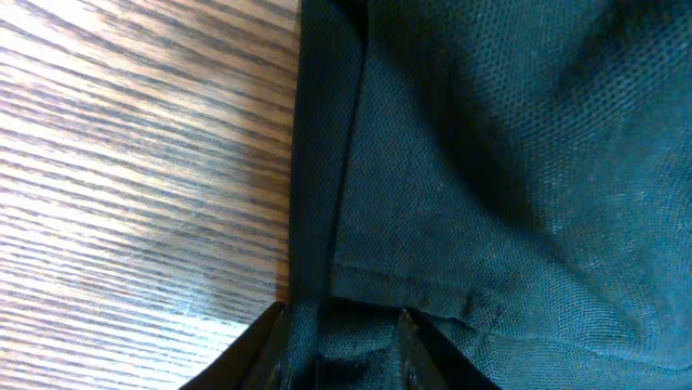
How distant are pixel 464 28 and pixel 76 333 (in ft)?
0.41

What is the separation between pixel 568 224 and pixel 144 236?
108 mm

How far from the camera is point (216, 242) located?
0.291ft

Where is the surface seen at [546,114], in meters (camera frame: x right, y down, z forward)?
(0.044, -0.018, 0.077)

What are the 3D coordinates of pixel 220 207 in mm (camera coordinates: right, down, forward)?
(-31, 3, 86)

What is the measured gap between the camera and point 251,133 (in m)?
0.08

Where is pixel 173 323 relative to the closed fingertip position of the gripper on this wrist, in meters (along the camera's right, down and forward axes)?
(-0.046, 0.001, 0.000)

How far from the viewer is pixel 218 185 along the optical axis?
0.08 meters

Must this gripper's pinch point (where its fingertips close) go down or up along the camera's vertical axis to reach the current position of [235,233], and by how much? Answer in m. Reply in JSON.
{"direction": "up", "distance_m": 0.024}

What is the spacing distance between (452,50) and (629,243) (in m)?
0.07

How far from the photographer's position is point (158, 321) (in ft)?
0.31

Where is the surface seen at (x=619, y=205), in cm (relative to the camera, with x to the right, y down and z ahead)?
(7.0, 0.2, 9.0)

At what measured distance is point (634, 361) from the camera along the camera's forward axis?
0.361 ft

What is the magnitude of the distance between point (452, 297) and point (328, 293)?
0.113 ft

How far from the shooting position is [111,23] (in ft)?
0.24

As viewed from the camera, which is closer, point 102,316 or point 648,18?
point 648,18

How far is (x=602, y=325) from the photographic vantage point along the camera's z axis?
10.2 cm

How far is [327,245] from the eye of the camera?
3.54 inches

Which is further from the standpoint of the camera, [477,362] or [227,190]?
[477,362]

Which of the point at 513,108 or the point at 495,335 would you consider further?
the point at 495,335

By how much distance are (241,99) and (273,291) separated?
50 mm

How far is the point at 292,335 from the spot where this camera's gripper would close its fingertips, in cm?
1.5

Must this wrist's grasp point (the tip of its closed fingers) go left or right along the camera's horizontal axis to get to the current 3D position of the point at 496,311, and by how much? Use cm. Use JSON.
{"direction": "right", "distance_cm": 4.3}

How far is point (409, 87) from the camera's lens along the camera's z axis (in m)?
0.08

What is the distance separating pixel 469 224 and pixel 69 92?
3.87 inches
